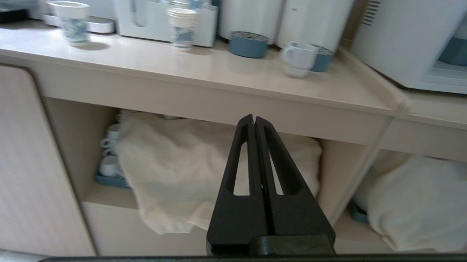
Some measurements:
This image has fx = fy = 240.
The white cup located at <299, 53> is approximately 81 millimetres in width.
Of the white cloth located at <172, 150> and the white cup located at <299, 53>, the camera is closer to the white cup.
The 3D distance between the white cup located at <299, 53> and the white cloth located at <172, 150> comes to 494 millimetres.
